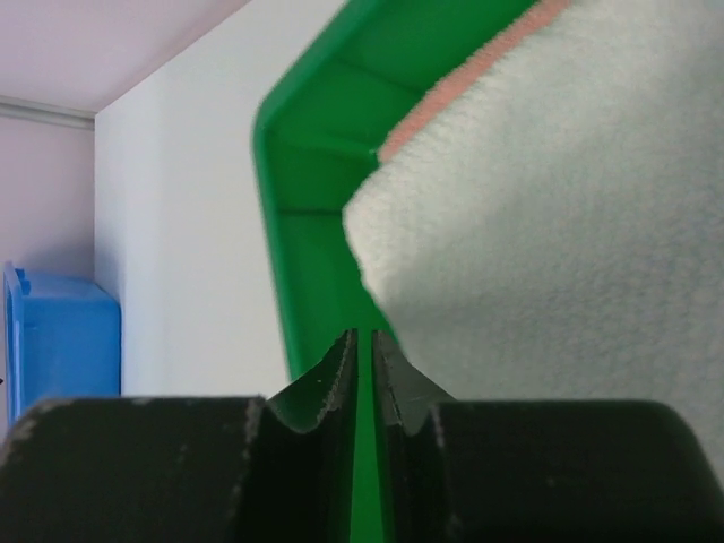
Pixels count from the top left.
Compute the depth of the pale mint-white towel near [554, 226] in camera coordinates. Close to 157mm.
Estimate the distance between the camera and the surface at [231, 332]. Looks like 406mm.
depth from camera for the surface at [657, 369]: Depth: 140mm.
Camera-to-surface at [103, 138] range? 760mm, roughly.
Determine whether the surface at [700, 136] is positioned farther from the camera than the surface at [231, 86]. no
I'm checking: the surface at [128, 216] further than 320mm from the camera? yes
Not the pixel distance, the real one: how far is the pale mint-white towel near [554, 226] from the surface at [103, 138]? Just about 839mm.
